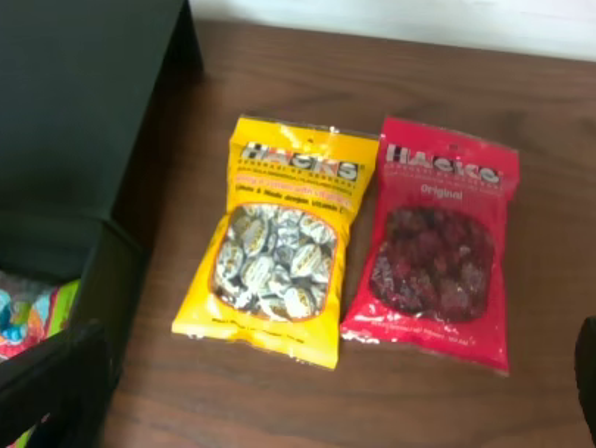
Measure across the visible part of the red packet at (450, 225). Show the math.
True span ~ 16.4 cm
Endpoints: (425, 347), (469, 136)
Apparent span = sqrt((469 - 425)**2 + (347 - 136)**2) = 216 px
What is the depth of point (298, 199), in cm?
34.2
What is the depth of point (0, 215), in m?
0.284
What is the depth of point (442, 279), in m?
0.326
